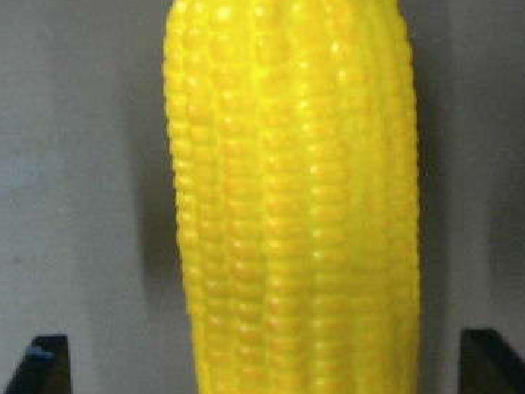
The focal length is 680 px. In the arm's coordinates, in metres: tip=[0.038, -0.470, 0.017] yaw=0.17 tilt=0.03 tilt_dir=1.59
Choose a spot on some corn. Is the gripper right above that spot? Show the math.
Corn: pixel (290, 95)
Spot straight below the gripper: (261, 351)
Gap right in the image ~ 0.005 m
Gap up in the image ~ 0.063 m
Image right, in the arm's axes = (cos(yaw), sin(yaw)) = (cos(0.17), sin(0.17)) = (0.986, 0.169)
Image up, in the arm's axes = (-sin(yaw), cos(yaw)) = (-0.169, 0.986)
Move = gap right * image right + gap up * image up = 0.005 * (0.986, 0.169) + 0.063 * (-0.169, 0.986) = (-0.006, 0.063) m
Goal = tip + move = (0.038, -0.470) + (-0.006, 0.063) = (0.032, -0.407) m
Length of the move = sqrt((-0.006)**2 + 0.063**2) = 0.063 m
Lined up (within 0.02 m)? 0.063 >= 0.02, so no
